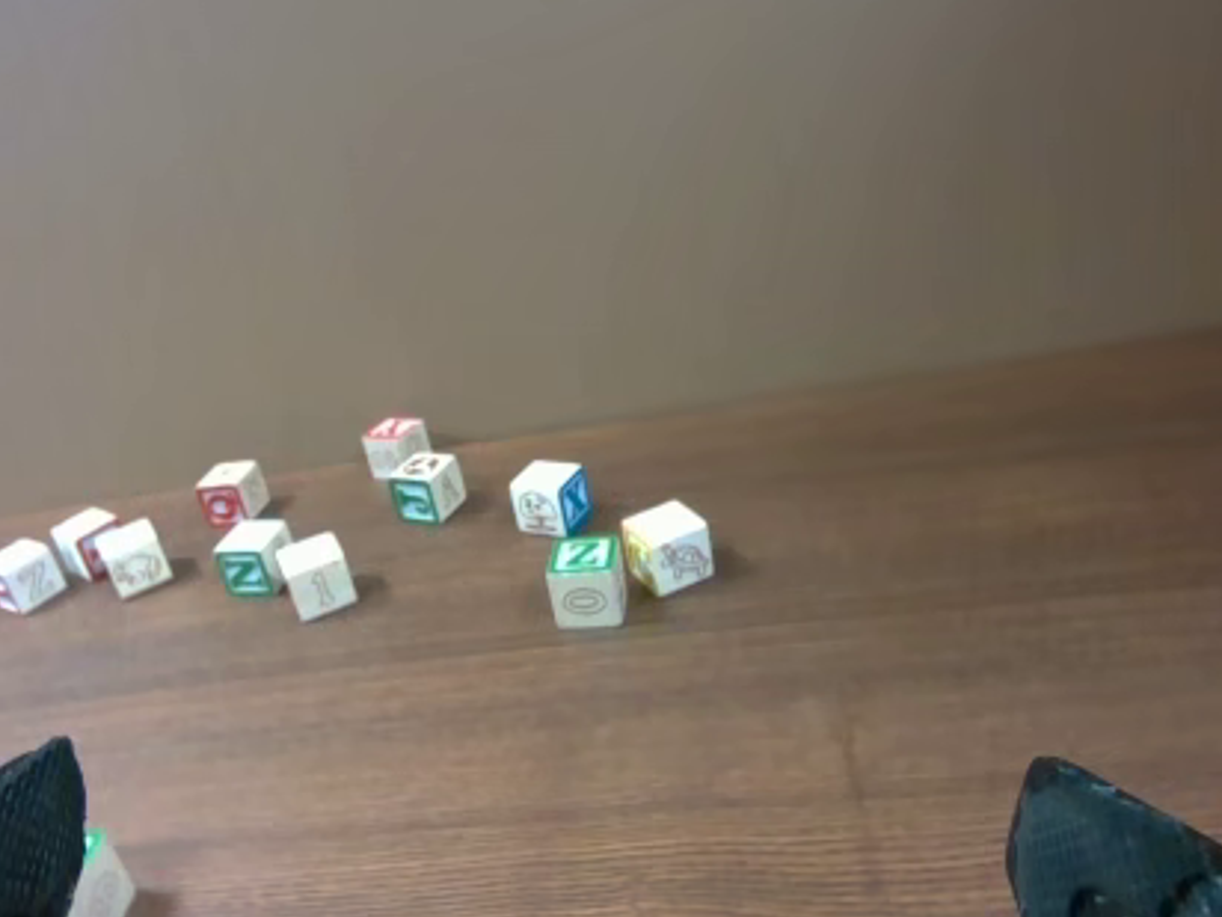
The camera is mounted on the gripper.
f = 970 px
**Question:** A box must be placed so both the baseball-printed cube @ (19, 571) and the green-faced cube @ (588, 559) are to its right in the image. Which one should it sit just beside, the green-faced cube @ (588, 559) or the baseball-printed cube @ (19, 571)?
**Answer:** The baseball-printed cube.

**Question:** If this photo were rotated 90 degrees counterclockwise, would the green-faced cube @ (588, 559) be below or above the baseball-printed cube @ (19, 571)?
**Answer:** Above.

